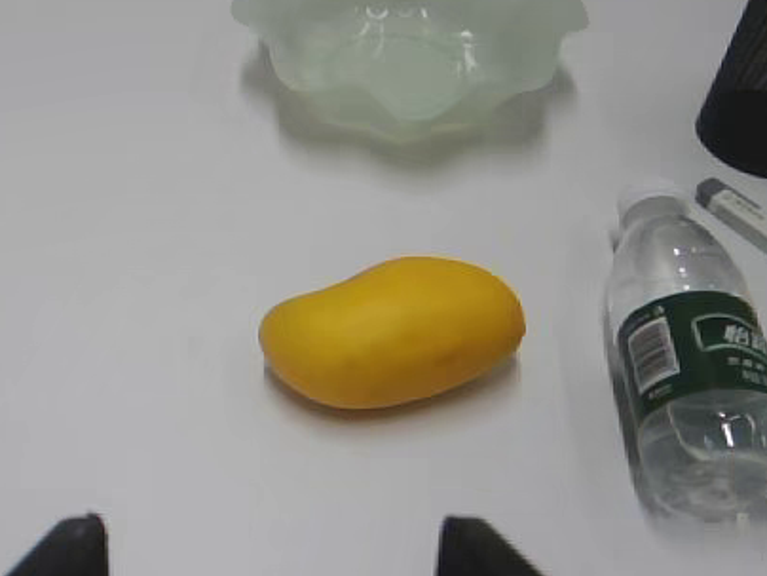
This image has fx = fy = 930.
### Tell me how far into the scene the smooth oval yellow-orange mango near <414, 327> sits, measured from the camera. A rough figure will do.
40cm

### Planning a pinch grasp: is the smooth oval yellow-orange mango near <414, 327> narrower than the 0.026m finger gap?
no

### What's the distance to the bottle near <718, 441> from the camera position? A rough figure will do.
37cm

